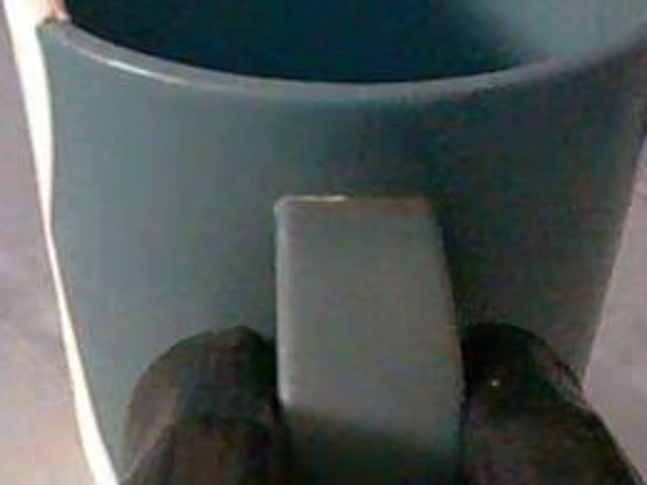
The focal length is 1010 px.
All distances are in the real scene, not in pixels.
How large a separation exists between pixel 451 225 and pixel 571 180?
0.016 metres

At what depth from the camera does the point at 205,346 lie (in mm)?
88

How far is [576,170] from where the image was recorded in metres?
0.102

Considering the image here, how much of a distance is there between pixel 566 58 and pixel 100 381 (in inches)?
2.95

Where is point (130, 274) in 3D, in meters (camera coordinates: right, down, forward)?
(-0.021, 0.004, 0.108)

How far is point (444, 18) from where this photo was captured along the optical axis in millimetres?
169

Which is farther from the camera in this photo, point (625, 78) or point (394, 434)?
point (625, 78)

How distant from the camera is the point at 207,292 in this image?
10.1cm

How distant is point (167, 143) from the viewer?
0.306 ft

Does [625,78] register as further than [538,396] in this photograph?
Yes

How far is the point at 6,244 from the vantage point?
0.217 meters

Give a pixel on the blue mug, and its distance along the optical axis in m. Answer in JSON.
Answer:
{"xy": [352, 103], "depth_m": 0.086}

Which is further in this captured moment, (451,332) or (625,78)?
(625,78)

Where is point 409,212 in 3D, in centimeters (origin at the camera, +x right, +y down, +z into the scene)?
(0.7, -0.2, 8.8)

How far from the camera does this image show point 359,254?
8.6 centimetres

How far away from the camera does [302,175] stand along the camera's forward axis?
0.090 m
